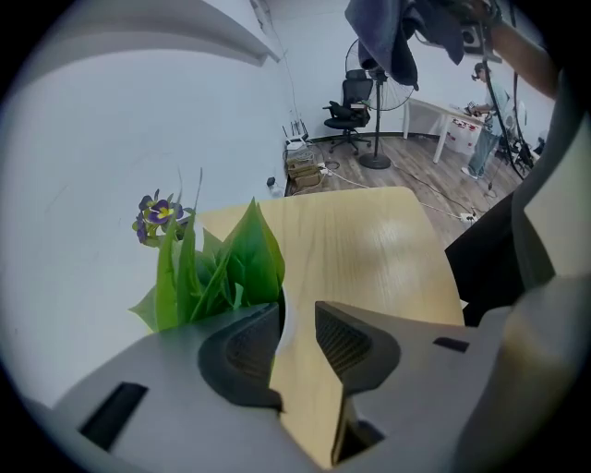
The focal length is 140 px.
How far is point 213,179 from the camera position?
1.604 ft

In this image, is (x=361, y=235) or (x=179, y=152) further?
(x=179, y=152)

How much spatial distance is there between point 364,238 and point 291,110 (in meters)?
2.421

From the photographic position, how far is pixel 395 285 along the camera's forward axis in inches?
6.70

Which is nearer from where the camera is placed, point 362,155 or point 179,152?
point 179,152

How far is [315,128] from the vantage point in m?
1.913

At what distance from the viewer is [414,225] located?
21.4 centimetres

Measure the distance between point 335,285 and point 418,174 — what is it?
6.538 feet

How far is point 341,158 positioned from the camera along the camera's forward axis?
1703 mm

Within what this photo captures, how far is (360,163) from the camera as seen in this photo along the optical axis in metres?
1.560

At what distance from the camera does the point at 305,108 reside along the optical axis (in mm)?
1679

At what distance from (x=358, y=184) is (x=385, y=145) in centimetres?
125.3

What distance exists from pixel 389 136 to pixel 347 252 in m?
3.034

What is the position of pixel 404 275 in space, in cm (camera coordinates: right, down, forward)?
(16.4, 6.1, 17.3)

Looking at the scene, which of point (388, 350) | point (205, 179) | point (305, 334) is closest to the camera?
point (388, 350)

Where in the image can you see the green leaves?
(223,272)

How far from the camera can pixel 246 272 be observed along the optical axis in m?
0.097

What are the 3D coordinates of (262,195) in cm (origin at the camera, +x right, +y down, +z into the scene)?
(-22.3, -27.1, 91.1)
